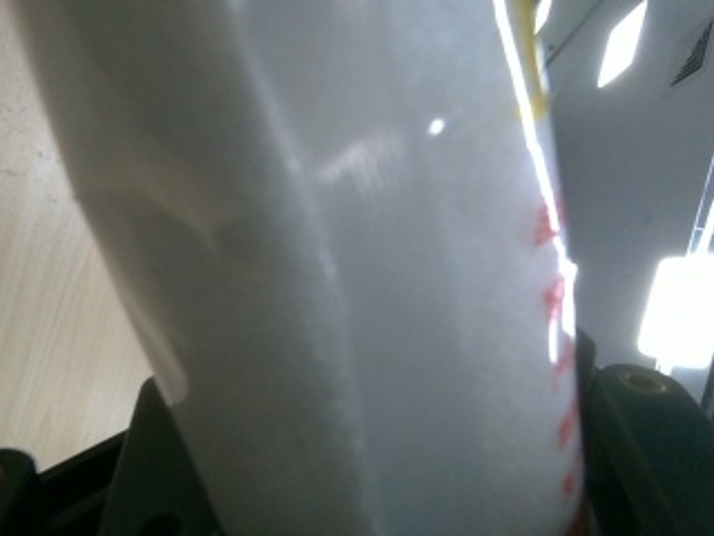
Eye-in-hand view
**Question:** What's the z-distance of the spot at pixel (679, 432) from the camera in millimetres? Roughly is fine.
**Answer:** 66 millimetres

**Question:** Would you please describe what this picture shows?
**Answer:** A close-up of a pale, glossy package with red and yellow markings near its right edge sits between dark gripper fingers, with a light wood-grain surface on the left and bright ceiling lights on the right.

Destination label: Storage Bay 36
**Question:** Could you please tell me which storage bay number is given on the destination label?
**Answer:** Storage Bay 36

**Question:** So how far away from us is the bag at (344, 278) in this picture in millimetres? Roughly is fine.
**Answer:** 55 millimetres

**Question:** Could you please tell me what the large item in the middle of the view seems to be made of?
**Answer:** It seems to be made of thin, shiny plastic.

